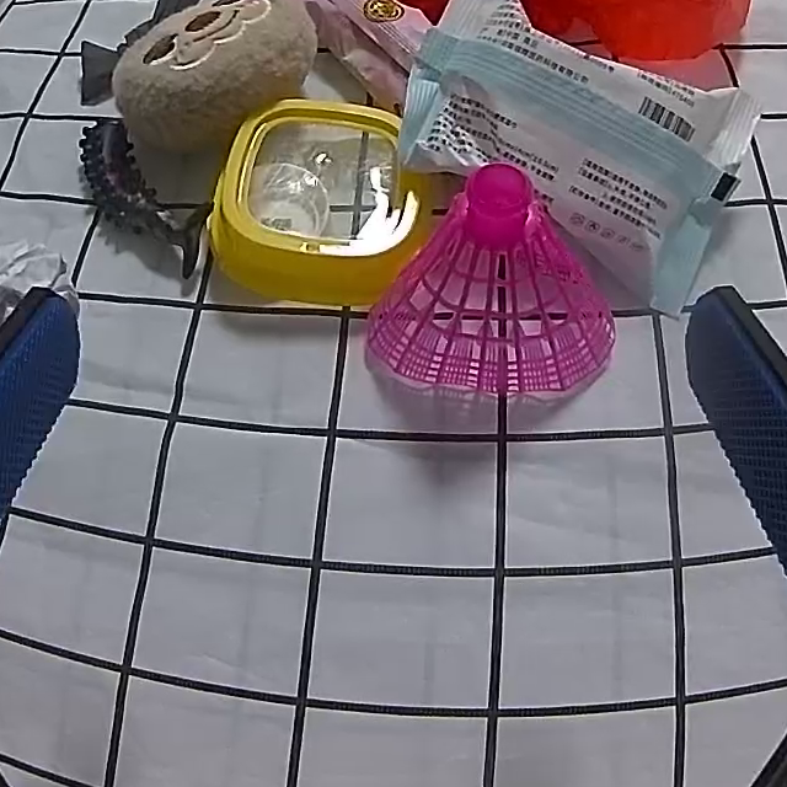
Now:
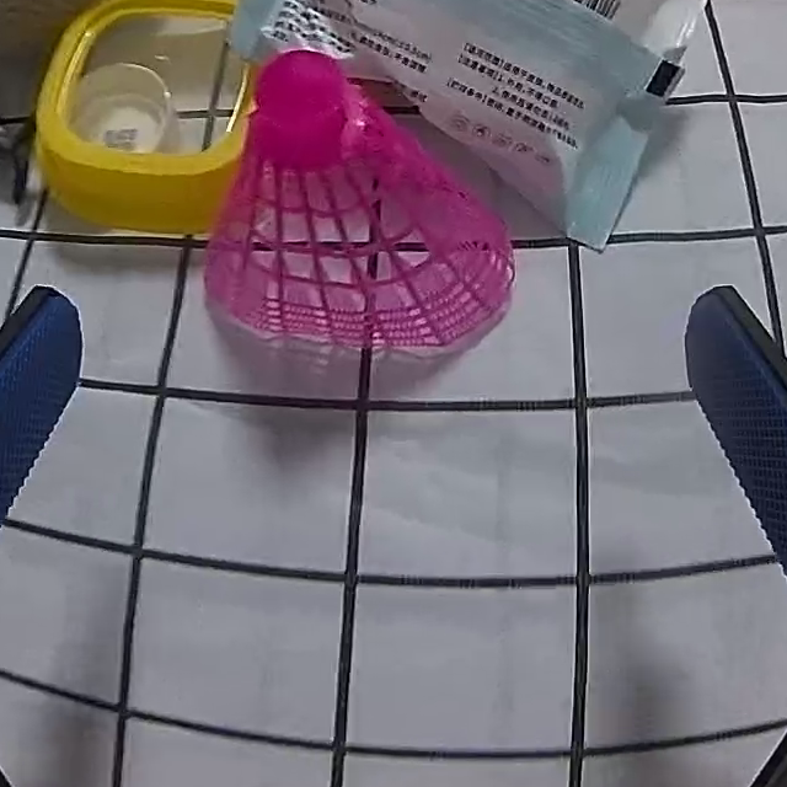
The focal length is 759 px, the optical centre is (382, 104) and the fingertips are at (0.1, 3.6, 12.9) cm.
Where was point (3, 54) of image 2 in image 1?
[168, 148]
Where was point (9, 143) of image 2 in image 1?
[179, 225]
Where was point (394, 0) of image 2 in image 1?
[530, 125]
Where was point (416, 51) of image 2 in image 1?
[546, 164]
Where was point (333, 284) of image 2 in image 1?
[483, 343]
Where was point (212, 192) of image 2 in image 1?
[383, 271]
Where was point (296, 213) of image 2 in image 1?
[447, 289]
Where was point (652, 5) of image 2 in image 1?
[715, 130]
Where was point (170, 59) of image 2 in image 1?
[327, 161]
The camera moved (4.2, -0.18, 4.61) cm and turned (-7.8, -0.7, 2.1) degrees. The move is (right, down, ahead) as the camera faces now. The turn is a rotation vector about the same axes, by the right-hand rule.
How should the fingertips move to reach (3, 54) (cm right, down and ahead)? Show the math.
Match in image 1: (168, 148)
Lens distortion: too large to triangulate
Depth by eye ≈ 19.9 cm
Right of the camera ≈ -11.0 cm
Down from the camera ≈ -1.4 cm
Offset = (right, down, depth) − fingertips = (-11.0, -1.4, 19.9) − (0.1, 3.6, 12.9) = (-11.1, -5.0, 7.0) cm
Between the fingers? no
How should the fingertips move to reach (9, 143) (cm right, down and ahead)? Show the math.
Match in image 1: (179, 225)
Lens distortion: too large to triangulate
Depth by eye ≈ 19.3 cm
Right of the camera ≈ -10.4 cm
Down from the camera ≈ 1.1 cm
Offset = (right, down, depth) − fingertips = (-10.4, 1.1, 19.3) − (0.1, 3.6, 12.9) = (-10.5, -2.5, 6.4) cm
Between the fingers? no
